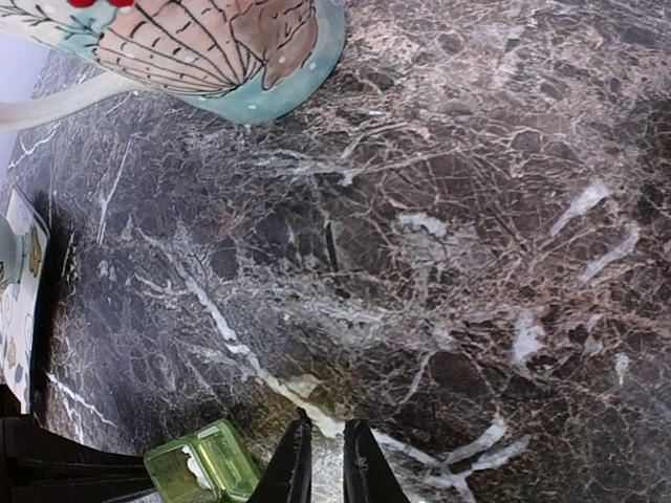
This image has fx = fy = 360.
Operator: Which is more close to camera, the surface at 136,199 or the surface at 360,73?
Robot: the surface at 360,73
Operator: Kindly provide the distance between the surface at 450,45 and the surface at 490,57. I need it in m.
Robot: around 0.015 m
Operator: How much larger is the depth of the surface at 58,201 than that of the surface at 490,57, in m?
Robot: around 0.155 m
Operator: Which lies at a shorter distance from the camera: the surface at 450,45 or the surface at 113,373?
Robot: the surface at 450,45
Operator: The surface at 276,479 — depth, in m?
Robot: around 0.064 m
